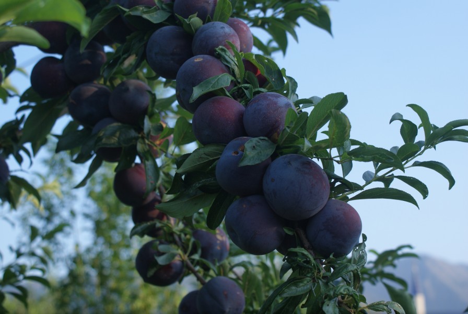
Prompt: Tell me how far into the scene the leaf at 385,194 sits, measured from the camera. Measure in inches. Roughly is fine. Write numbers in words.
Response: twenty-two inches

